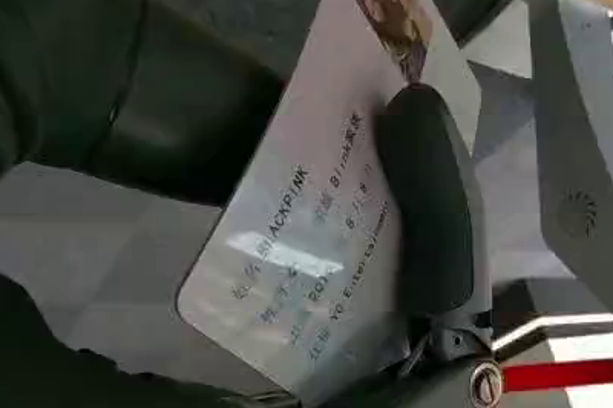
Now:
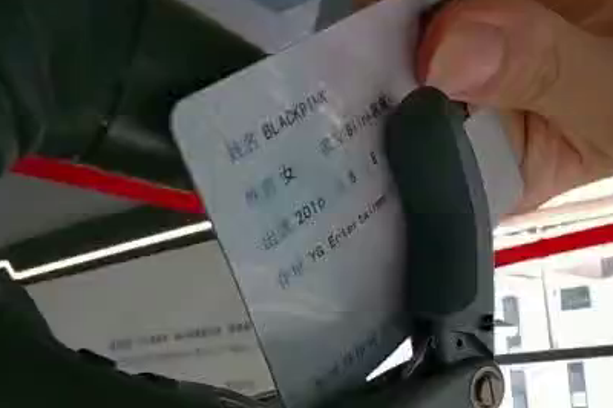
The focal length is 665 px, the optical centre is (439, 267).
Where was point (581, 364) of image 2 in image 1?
out of view
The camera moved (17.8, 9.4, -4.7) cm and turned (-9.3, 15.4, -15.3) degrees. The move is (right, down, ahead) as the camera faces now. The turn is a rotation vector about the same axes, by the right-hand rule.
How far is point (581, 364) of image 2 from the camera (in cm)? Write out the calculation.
In image 1: out of view, so can't triangulate
Depth ≈ 364.4 cm
